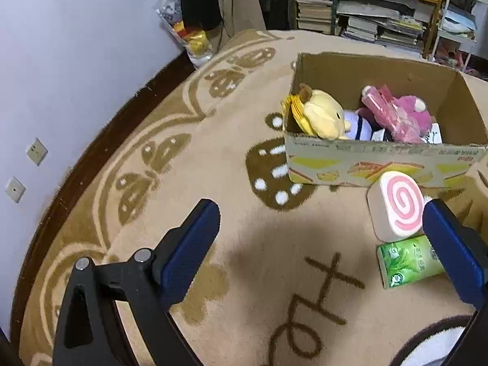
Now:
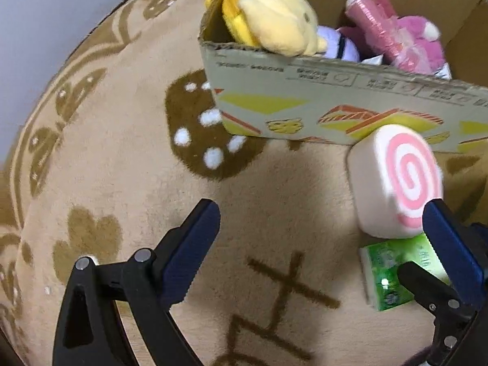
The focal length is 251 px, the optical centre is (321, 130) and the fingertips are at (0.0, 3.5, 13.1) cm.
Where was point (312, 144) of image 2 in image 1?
[344, 187]
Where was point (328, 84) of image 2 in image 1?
[352, 151]
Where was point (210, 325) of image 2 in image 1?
[278, 302]
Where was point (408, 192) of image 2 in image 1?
[401, 210]
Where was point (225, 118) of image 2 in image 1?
[291, 172]
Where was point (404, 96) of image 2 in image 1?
[394, 154]
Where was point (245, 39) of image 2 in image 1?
[308, 131]
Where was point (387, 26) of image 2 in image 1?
[387, 109]
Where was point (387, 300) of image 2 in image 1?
[393, 279]
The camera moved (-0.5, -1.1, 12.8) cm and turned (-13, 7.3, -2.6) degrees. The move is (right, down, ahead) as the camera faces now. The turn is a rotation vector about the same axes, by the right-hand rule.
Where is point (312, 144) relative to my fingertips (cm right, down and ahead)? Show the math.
In image 1: (344, 187)
Lens distortion: too large to triangulate
Estimated depth: about 21.7 cm
Right of the camera = (x - centre x) * depth / focal length = (312 - 321) * 21.7 / 251 = -0.8 cm
Down from the camera = (y - centre y) * depth / focal length = (144 - 130) * 21.7 / 251 = 1.2 cm
Offset = (right, down, depth) - fingertips = (-0.8, 1.2, 21.7) - (0.0, 3.5, 13.1) = (-0.8, -2.3, 8.6) cm
Between the fingers? no
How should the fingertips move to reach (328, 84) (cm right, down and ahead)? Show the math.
In image 1: (352, 151)
Lens distortion: too large to triangulate
Estimated depth: about 13.5 cm
Right of the camera = (x - centre x) * depth / focal length = (328 - 321) * 13.5 / 251 = 0.4 cm
Down from the camera = (y - centre y) * depth / focal length = (84 - 130) * 13.5 / 251 = -2.5 cm
Offset = (right, down, depth) - fingertips = (0.4, -2.5, 13.5) - (0.0, 3.5, 13.1) = (0.4, -6.0, 0.4) cm
Between the fingers? no
